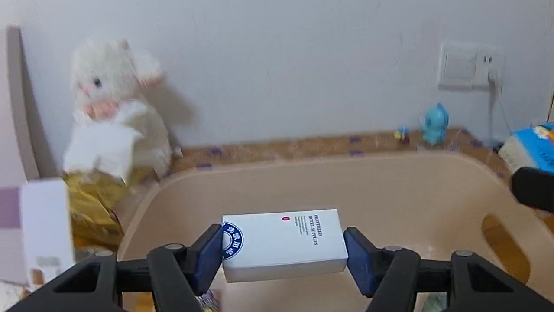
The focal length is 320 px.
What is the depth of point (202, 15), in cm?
47.0
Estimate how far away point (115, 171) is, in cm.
35.1
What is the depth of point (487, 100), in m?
0.598
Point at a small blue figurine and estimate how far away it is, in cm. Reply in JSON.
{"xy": [436, 124], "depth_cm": 53.5}
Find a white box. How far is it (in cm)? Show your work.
Position in the image: (285, 243)
Opposite edges: (282, 212), (286, 278)
Span in the image = sqrt((286 - 282)^2 + (278 - 212)^2) = 66 px
Physical span ≈ 2.9 cm
Depth = focal length * physical span / span in the image = 320 * 2.9 / 66 = 14.1 cm
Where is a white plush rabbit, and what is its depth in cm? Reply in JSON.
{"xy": [120, 106], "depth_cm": 40.9}
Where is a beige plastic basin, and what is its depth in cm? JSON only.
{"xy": [371, 185], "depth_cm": 29.5}
